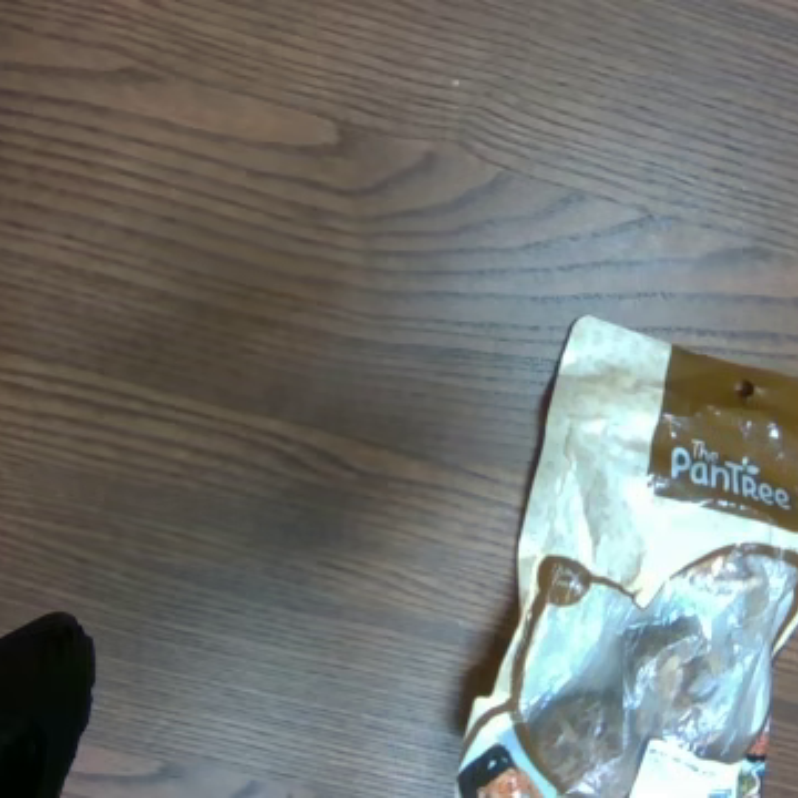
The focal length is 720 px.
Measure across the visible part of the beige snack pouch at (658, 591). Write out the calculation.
Real size ≈ 12.8 cm
Endpoints: (520, 556), (797, 626)
Size in pixels = √((797 - 520)² + (626 - 556)²) = 286 px
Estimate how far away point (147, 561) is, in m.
0.304
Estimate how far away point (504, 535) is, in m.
0.311
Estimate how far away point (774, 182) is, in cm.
29.9
